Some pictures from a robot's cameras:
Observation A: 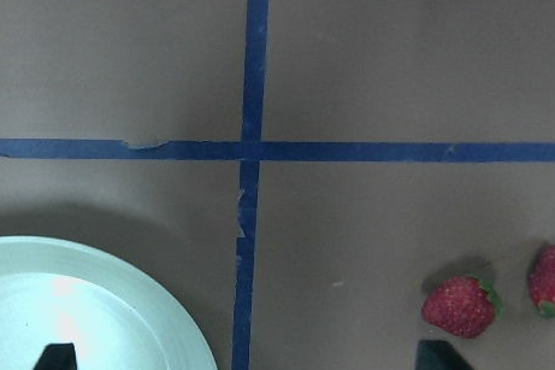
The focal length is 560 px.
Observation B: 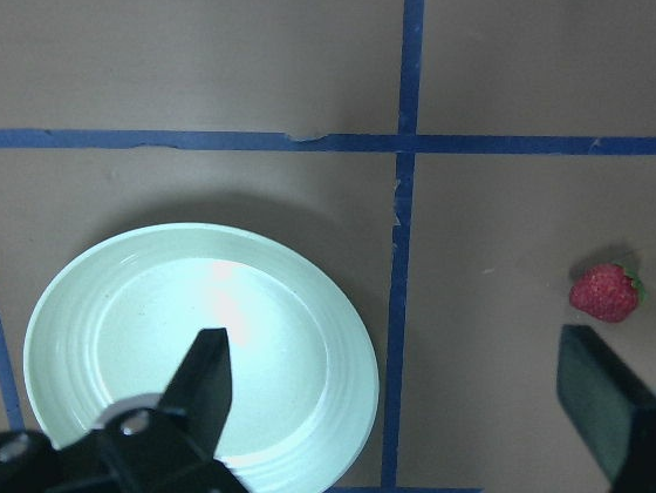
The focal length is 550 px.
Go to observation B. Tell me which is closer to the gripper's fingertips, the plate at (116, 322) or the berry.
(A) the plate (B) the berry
(B) the berry
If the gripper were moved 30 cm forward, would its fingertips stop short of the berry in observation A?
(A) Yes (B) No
(B) No
